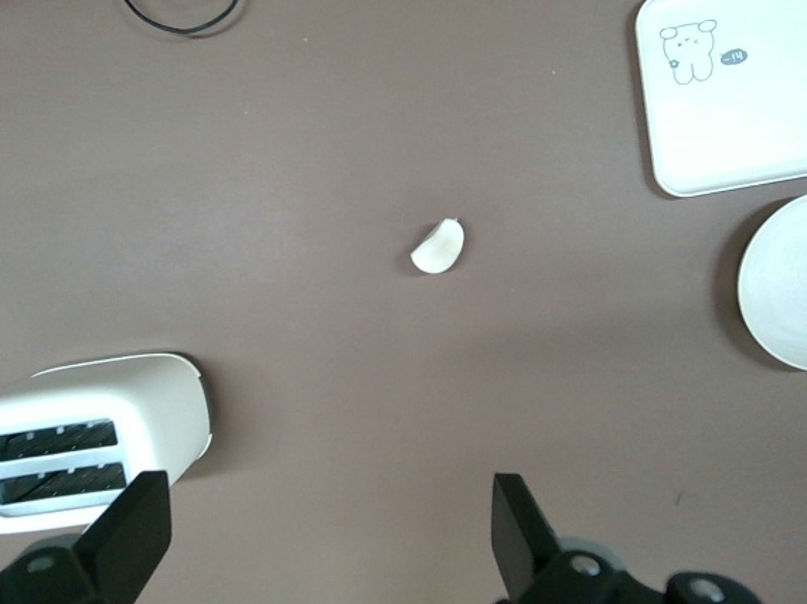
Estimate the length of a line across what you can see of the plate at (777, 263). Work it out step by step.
True size ≈ 15.8 cm
Edge pixels: (775, 212), (775, 355)
Size in the image = 355 − 212 = 143 px
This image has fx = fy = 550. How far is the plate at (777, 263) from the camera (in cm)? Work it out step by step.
Depth = focal length × true size / size in the image = 550 × 15.8 / 143 = 60.8 cm
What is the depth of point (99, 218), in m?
0.64
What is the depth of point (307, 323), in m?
0.64
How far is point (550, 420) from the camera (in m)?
0.64
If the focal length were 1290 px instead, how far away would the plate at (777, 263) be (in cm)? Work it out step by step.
Depth = focal length × true size / size in the image = 1290 × 15.8 / 143 = 142.5 cm
